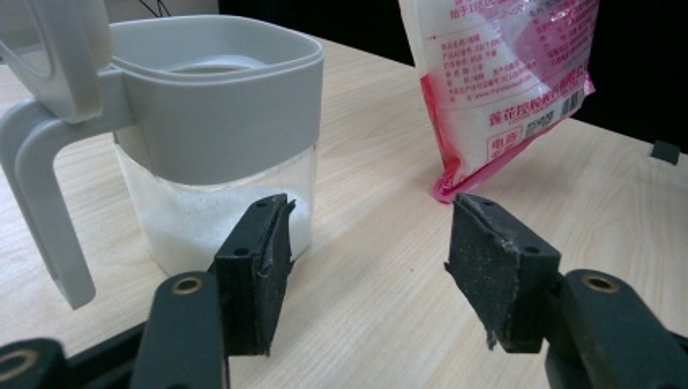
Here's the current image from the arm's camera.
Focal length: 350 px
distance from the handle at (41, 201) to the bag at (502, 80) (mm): 226
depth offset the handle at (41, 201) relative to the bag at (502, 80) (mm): -109
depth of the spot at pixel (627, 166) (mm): 321
